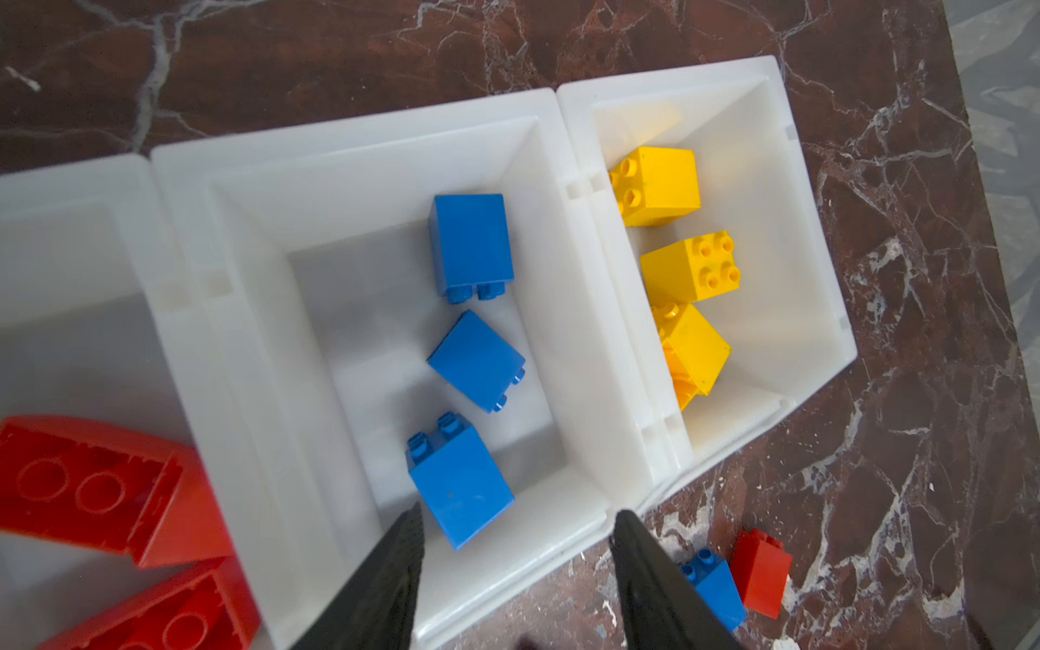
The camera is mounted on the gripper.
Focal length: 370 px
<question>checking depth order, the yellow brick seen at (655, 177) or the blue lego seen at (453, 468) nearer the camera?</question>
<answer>blue lego</answer>
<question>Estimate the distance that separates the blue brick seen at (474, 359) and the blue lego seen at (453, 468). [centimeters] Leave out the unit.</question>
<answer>4.7</answer>
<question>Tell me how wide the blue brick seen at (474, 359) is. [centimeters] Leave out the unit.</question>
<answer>3.9</answer>
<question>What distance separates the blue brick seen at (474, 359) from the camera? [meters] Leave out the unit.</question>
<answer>0.176</answer>
